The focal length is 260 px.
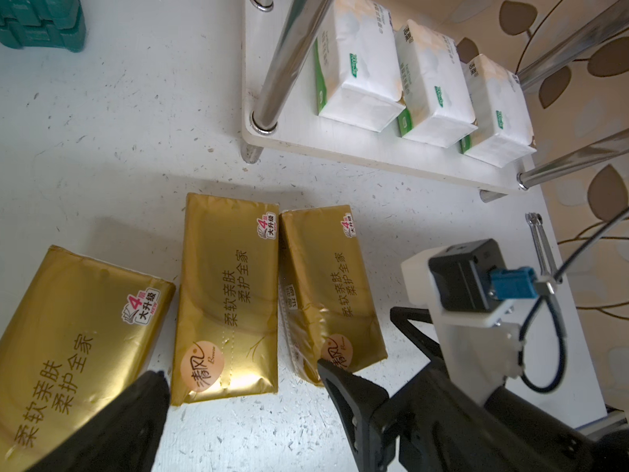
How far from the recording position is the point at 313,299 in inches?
9.37

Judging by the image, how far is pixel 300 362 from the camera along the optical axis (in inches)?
10.08

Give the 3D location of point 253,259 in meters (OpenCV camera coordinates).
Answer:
(-0.053, 0.019, 0.223)

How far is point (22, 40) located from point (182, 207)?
21.0cm

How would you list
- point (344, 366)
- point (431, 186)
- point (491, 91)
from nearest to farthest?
point (344, 366) < point (491, 91) < point (431, 186)

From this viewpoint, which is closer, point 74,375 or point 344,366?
point 74,375

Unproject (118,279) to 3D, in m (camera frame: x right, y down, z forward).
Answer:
(-0.141, 0.029, 0.177)

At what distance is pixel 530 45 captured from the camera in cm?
65.8

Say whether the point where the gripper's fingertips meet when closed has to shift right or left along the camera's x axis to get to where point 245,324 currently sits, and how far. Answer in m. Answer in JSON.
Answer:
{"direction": "left", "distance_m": 0.047}

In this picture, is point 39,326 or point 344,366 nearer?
point 39,326

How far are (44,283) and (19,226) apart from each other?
101mm

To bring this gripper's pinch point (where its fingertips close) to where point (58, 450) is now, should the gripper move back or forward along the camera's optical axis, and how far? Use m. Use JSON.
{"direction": "back", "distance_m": 0.039}

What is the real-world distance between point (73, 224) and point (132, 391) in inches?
9.21

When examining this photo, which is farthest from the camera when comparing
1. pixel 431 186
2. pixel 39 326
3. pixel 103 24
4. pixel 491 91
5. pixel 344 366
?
pixel 431 186

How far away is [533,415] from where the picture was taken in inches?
5.88

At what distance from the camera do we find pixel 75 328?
0.16m

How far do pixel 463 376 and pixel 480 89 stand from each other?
1.289 ft

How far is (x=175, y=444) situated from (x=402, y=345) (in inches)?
11.02

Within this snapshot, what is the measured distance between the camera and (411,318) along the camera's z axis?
10.70 inches

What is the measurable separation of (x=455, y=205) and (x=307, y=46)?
0.40m

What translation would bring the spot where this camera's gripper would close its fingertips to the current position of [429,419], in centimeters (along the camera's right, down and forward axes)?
(4.7, 0.9, 0.0)

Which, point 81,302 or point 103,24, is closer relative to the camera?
point 81,302

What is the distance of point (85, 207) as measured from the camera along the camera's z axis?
0.769 feet

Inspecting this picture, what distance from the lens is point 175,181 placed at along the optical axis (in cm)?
27.9

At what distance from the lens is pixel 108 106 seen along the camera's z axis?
265mm

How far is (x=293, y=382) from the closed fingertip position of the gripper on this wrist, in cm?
21.6

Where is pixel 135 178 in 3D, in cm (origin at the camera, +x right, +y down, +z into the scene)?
(-18.8, -5.7, 26.1)
